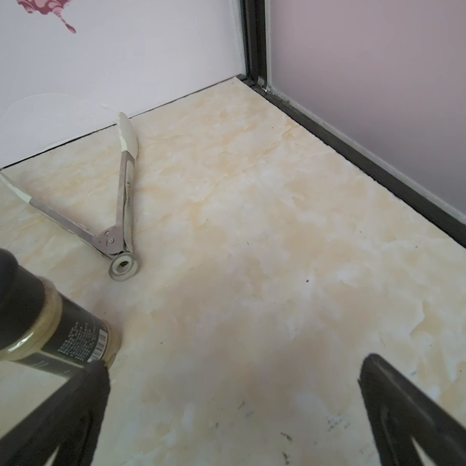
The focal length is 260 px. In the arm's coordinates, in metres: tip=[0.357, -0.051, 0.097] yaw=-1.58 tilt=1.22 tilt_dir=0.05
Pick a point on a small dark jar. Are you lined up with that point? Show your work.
Small dark jar: at (5, 310)
Where the gripper would land if it went straight down: (255, 414)
Offset right in the image ≈ -0.097 m
Offset up in the image ≈ 0.024 m
Image right, in the arm's axes = (cos(yaw), sin(yaw)) = (cos(-1.58), sin(-1.58)) = (-0.009, -1.000)
Image up, in the arm's axes = (-sin(yaw), cos(yaw)) = (1.000, -0.009)
Move = offset right × image right + offset up × image up = -0.097 × (-0.009, -1.000) + 0.024 × (1.000, -0.009) = (0.025, 0.097) m
Goal = tip + move = (0.357, -0.051) + (0.025, 0.097) = (0.382, 0.046) m
Length of the move = √(0.025² + 0.097²) = 0.100 m
Lined up (within 0.02 m)? 0.100 ≥ 0.02, so no
